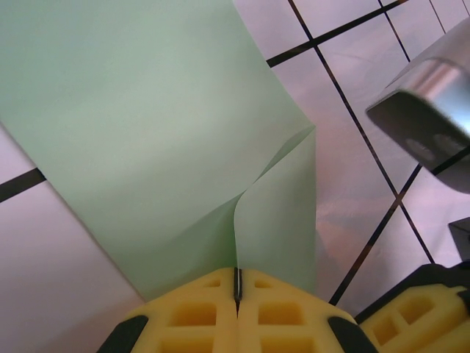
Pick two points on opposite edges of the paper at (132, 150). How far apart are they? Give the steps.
Physical size ≈ 11.1 cm
Endpoints: (23, 150), (315, 150)
Size in the image = 315 - 23 = 292 px
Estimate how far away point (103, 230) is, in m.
0.08
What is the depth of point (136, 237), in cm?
8.6
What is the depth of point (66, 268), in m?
0.07
